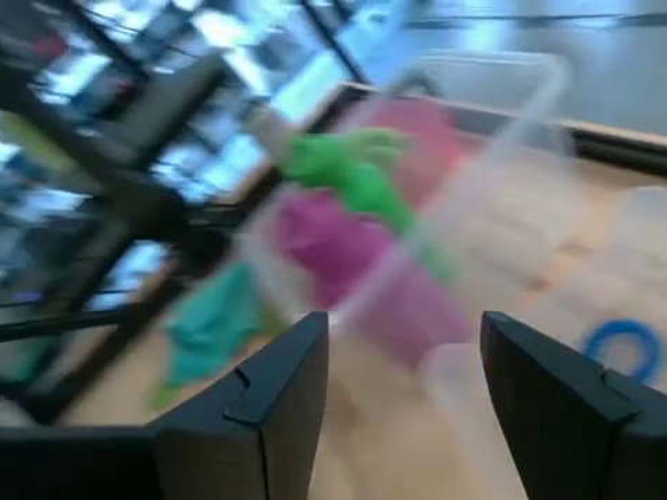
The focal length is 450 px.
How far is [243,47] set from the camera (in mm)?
3383

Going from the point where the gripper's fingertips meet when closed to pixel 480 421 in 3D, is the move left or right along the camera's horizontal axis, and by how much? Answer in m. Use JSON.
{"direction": "right", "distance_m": 0.087}

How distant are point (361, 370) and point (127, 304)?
0.497 m

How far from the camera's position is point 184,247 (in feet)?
2.457

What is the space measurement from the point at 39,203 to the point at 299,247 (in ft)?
11.135

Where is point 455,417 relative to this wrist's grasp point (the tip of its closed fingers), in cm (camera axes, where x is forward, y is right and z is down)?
(16.8, 5.7, 8.6)

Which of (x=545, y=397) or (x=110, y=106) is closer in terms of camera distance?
(x=545, y=397)

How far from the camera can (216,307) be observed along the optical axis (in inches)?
24.61

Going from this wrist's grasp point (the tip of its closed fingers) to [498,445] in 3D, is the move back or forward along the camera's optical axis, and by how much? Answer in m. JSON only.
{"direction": "forward", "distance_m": 0.205}

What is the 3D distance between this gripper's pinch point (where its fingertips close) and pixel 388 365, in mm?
323

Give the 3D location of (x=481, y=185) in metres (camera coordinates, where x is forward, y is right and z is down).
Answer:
(0.274, 0.092, -0.040)

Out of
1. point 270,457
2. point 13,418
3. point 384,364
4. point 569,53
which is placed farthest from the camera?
point 569,53

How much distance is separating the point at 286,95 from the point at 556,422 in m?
3.746

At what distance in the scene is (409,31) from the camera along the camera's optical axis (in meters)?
3.061

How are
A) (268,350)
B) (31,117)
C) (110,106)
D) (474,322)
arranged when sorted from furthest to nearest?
(110,106) > (31,117) > (474,322) > (268,350)

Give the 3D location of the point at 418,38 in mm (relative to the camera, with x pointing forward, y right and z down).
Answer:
(2909, 563, -1388)

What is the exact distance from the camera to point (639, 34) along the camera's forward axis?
167.8 centimetres

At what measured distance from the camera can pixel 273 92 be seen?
3.582 metres

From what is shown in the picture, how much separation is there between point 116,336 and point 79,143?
1.079ft

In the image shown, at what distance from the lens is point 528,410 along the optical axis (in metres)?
0.079

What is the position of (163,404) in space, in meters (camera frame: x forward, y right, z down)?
(0.606, -0.222, 0.203)

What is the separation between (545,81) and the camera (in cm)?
30.1

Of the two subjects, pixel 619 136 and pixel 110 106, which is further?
pixel 110 106

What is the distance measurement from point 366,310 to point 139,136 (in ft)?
3.132

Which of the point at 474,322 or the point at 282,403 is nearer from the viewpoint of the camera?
the point at 282,403

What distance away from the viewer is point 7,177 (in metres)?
2.968

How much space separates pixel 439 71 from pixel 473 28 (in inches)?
98.68
